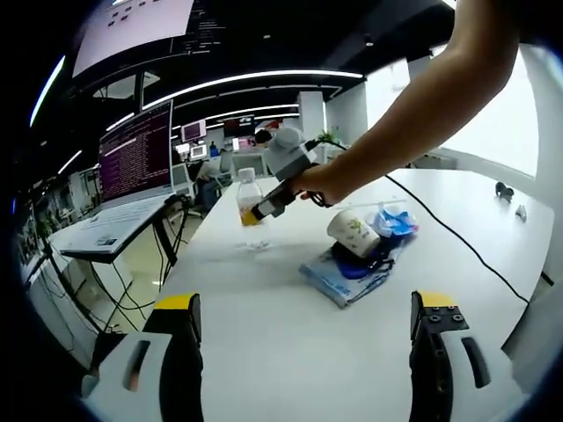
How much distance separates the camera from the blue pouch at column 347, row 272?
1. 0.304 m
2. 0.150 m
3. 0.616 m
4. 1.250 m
1.
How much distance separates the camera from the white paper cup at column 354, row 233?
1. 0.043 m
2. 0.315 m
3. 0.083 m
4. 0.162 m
2.
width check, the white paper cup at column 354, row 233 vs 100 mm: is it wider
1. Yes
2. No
2.
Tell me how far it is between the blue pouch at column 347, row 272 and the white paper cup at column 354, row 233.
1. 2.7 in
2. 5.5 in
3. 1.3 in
1.
